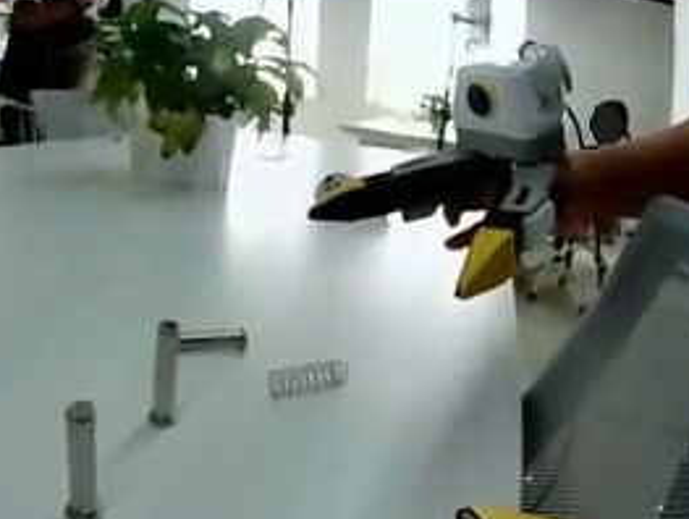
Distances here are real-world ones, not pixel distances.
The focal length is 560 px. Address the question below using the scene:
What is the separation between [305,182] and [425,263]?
51.7cm

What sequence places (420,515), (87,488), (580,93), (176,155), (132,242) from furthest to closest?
1. (580,93)
2. (176,155)
3. (132,242)
4. (420,515)
5. (87,488)

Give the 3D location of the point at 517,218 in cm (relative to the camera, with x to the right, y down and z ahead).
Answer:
(9.8, -2.2, 30.1)

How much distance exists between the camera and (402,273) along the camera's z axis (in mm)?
618

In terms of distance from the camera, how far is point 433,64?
199.27 inches

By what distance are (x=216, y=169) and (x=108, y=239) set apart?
1.183 feet

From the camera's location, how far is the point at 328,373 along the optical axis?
37.1 cm

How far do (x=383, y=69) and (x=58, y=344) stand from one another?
5242 mm

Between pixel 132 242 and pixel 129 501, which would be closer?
pixel 129 501

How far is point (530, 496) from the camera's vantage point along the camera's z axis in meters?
0.291

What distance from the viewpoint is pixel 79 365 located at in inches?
12.64

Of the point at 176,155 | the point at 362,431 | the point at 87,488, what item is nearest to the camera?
the point at 87,488

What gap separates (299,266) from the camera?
594mm

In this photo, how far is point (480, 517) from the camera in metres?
0.099

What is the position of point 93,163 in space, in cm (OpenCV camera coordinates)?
(-52.6, -20.8, 108.1)

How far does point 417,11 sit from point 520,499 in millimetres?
5420

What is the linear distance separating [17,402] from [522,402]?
0.340 m

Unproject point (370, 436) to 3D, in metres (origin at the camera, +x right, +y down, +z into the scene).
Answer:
(0.019, 0.100, 0.309)

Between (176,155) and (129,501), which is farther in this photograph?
(176,155)

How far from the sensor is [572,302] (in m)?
3.404

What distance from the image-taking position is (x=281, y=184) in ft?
3.539

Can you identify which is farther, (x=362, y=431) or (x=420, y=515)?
(x=362, y=431)

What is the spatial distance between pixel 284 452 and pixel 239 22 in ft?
2.492
